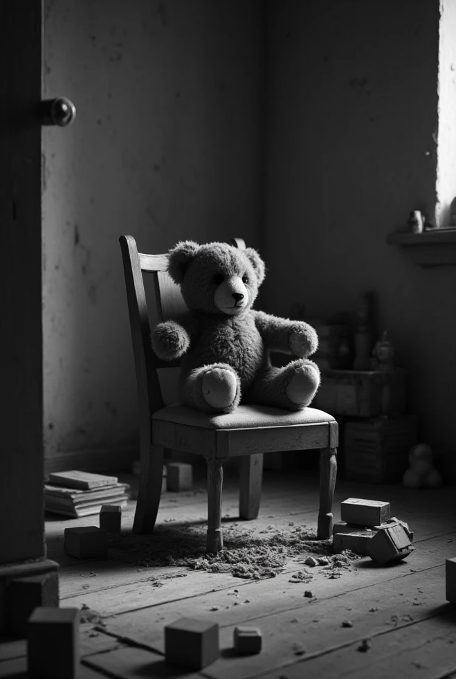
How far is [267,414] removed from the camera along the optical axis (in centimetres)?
249

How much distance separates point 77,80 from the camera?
363cm

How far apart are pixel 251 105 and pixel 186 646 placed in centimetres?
315

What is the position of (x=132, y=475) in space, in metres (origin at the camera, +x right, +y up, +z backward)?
(-0.41, -0.59, -3.73)

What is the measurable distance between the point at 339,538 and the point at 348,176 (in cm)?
202

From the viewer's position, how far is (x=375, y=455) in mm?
3551

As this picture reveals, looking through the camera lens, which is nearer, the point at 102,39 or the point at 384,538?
the point at 384,538

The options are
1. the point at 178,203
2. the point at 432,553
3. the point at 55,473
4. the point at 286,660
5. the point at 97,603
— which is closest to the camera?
the point at 286,660

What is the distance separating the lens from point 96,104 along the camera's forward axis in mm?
3695

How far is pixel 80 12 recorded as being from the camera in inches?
142

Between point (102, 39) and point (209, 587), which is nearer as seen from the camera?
point (209, 587)

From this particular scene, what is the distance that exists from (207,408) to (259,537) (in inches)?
18.6

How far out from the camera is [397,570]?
2.31 m

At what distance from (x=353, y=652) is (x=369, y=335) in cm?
220

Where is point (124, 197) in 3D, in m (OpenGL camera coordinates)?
(-0.46, 0.63, -3.81)

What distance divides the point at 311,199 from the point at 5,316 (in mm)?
2567

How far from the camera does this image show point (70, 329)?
368cm

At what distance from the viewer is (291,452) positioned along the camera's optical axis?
3.88 metres

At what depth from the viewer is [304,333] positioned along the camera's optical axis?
2713mm

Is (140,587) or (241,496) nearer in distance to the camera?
(140,587)

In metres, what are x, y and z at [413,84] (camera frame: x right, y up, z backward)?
(0.79, 1.09, -3.67)

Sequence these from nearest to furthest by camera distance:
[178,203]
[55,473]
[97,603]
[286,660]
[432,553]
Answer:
[286,660], [97,603], [432,553], [55,473], [178,203]

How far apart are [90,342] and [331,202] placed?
1307 millimetres
